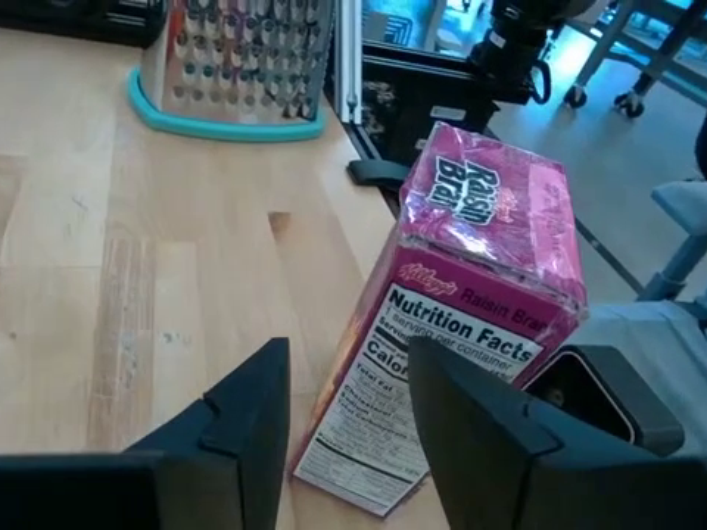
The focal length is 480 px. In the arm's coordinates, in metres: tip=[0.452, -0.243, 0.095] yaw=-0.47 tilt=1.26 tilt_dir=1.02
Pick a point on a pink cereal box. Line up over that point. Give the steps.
Pink cereal box: pixel (473, 286)
Where the gripper would land: (267, 525)
Error right in the image ≈ 0.021 m
Error up in the image ≈ 0.004 m
Image right, in the arm's axes = (cos(yaw), sin(yaw)) = (cos(-0.47), sin(-0.47)) = (0.892, -0.453)
Image up, in the arm's axes = (-sin(yaw), cos(yaw)) = (0.453, 0.892)
Move = error right * image right + error up * image up = 0.021 * (0.892, -0.453) + 0.004 * (0.453, 0.892) = (0.021, -0.006) m
Target = tip + move = (0.452, -0.243) + (0.021, -0.006) = (0.473, -0.249) m
Distance to move = sqrt(0.021^2 + (-0.006)^2) = 0.022 m
Lined up to begin with (within 0.02 m)? 0.022 >= 0.02, so no
